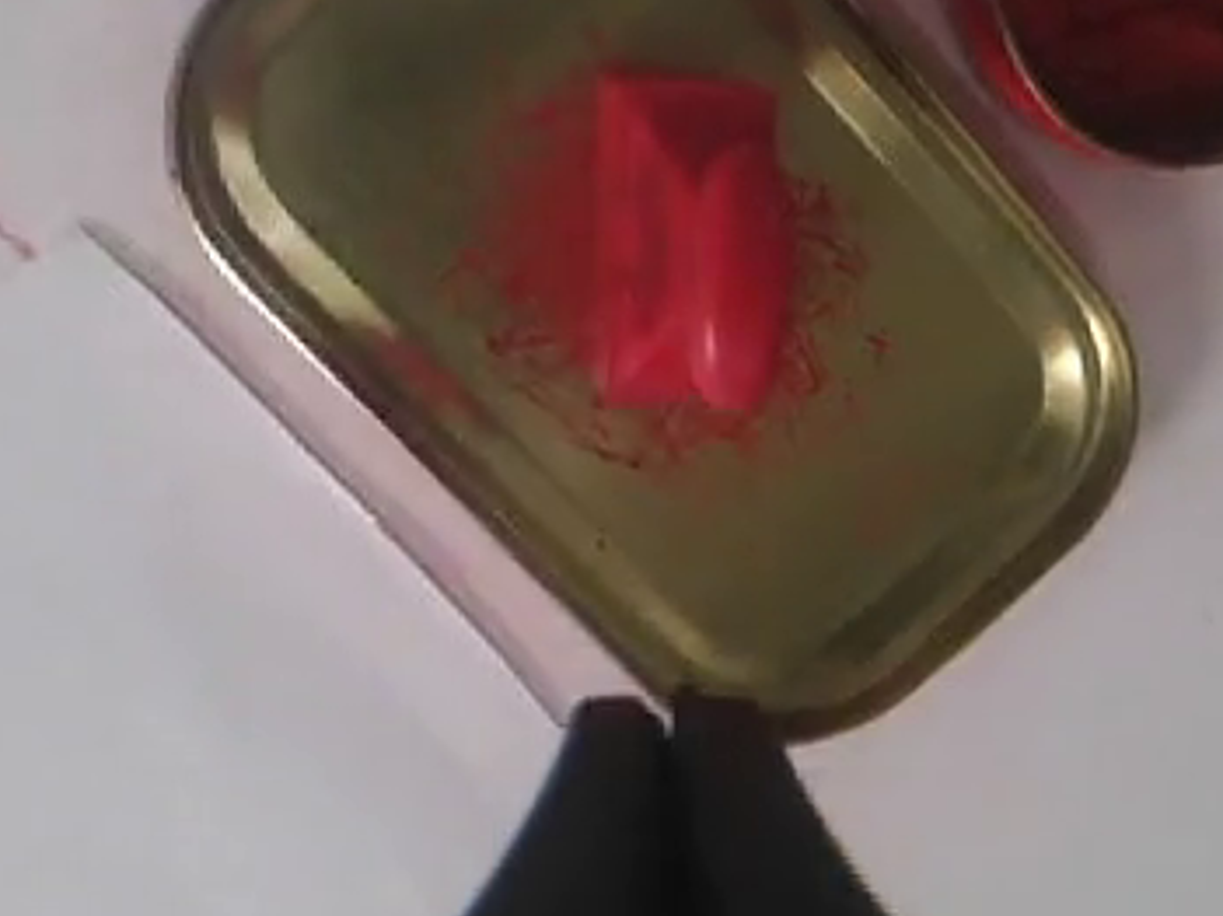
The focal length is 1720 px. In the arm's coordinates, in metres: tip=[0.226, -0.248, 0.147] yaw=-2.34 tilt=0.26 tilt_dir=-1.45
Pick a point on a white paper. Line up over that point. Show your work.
White paper: pixel (22, 795)
Where the gripper would land: (504, 446)
Gap right in the picture ≈ -0.067 m
Gap up in the picture ≈ -0.048 m
Picture right, in the arm's axes = (cos(yaw), sin(yaw)) = (cos(-2.34), sin(-2.34)) = (-0.696, -0.718)
Picture up, in the arm's axes = (-sin(yaw), cos(yaw)) = (0.718, -0.696)
Move = gap right * picture right + gap up * picture up = -0.067 * (-0.696, -0.718) + (-0.048) * (0.718, -0.696) = (0.012, 0.082) m
Goal = tip + move = (0.226, -0.248) + (0.012, 0.082) = (0.238, -0.166) m
Length of the move = sqrt(0.012^2 + 0.082^2) = 0.083 m
Lined up before the move (within 0.02 m)? 0.083 >= 0.02, so no
